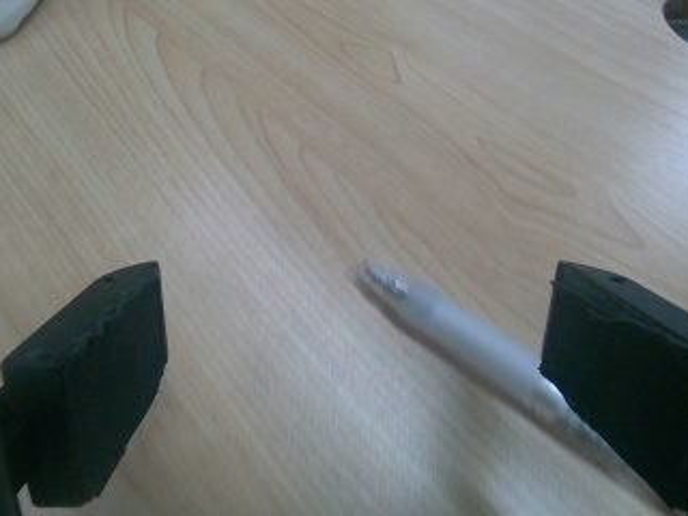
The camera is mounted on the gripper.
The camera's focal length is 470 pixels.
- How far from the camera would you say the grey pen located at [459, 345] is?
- approximately 0.130m
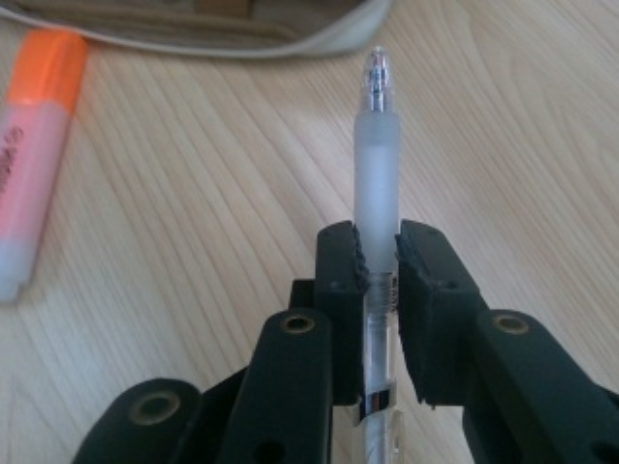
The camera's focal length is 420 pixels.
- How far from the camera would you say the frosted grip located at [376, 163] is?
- approximately 0.103m
